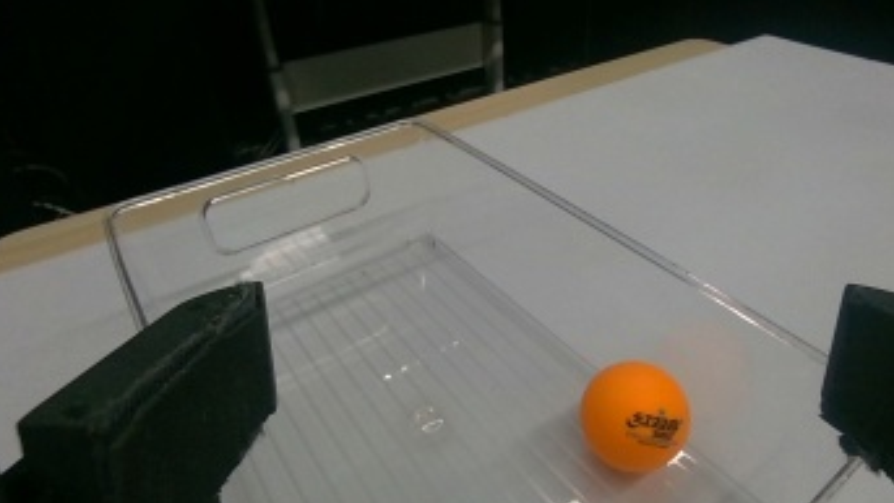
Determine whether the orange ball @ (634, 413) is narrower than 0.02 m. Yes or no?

no

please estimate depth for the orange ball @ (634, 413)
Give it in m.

0.197 m

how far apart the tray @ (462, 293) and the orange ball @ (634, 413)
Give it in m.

0.140 m

